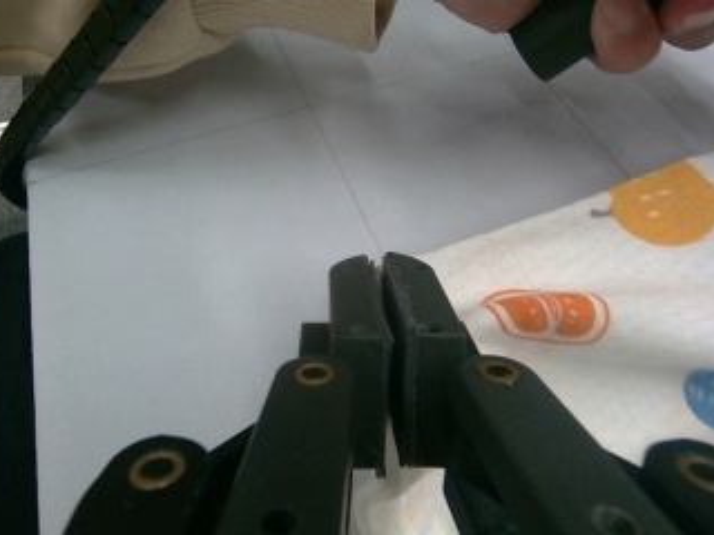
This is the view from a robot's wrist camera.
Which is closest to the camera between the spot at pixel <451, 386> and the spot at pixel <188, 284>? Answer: spot at pixel <451, 386>
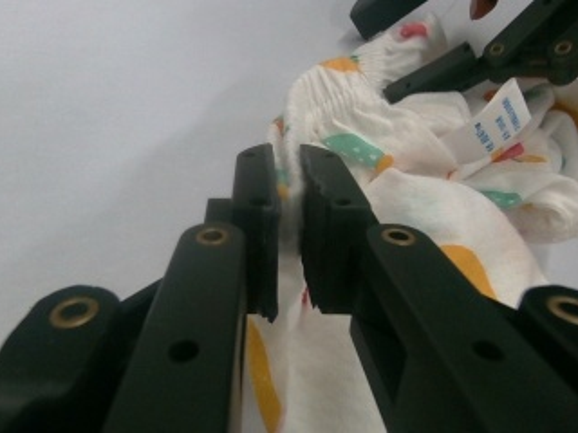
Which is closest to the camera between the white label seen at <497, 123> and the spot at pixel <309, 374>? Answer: spot at pixel <309, 374>
